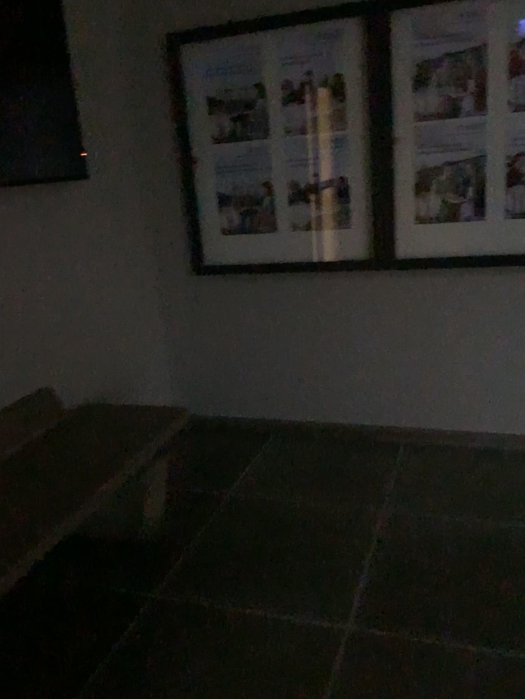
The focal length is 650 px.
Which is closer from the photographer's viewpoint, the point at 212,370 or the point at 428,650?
the point at 428,650

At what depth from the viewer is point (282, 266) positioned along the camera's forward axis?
10.3 ft

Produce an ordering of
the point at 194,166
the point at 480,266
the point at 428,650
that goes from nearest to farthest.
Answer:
1. the point at 428,650
2. the point at 480,266
3. the point at 194,166

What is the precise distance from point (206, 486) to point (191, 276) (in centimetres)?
111

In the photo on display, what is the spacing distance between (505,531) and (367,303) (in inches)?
47.1

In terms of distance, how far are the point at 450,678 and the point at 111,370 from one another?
2.03 metres

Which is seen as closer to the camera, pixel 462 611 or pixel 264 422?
pixel 462 611

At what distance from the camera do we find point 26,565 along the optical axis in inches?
68.6

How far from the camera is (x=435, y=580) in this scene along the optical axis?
218 cm

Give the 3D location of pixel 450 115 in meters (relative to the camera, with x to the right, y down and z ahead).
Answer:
(0.79, -0.99, 2.73)

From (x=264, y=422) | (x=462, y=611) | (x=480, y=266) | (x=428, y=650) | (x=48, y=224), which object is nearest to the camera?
(x=428, y=650)

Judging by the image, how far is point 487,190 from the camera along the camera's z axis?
2.75 meters

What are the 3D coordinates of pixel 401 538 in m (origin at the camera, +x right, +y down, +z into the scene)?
(0.52, 0.71, 2.43)

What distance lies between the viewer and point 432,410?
3152 millimetres

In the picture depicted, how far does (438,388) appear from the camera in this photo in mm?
3111

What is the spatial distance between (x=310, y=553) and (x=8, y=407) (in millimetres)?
1244

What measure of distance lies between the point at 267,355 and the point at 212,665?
173cm

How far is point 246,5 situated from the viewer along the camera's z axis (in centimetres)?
293

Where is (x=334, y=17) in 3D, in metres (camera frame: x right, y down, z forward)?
(0.31, -1.42, 2.76)

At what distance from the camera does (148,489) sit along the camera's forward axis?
2913 mm

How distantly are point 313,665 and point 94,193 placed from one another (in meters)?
2.22

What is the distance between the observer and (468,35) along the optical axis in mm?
2613

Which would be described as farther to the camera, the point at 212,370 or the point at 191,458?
the point at 212,370
